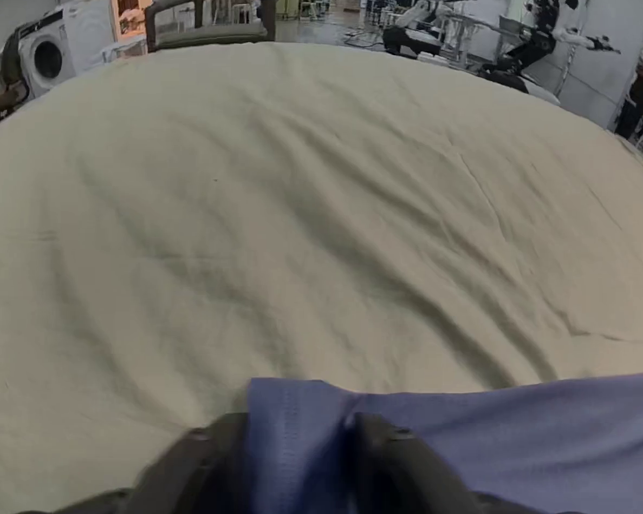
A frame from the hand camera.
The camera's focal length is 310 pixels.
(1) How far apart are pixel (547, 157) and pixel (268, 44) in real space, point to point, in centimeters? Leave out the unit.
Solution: 65.4
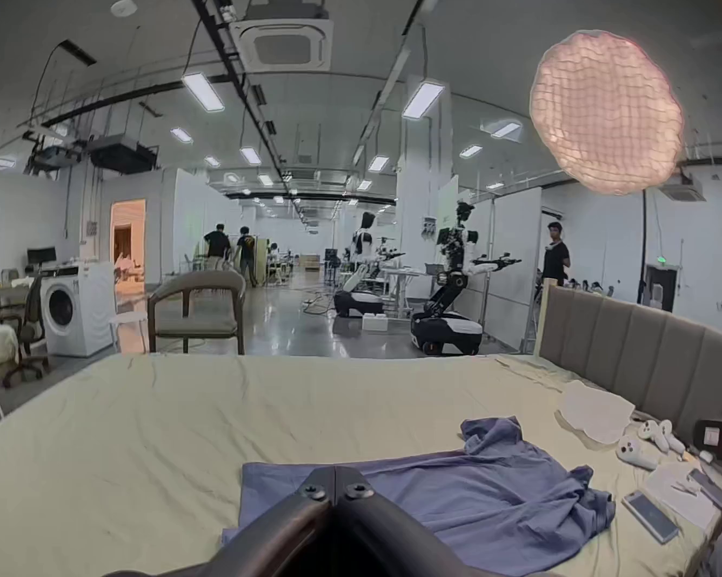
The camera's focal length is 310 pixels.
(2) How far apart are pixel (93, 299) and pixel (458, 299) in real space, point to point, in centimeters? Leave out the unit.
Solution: 464.8
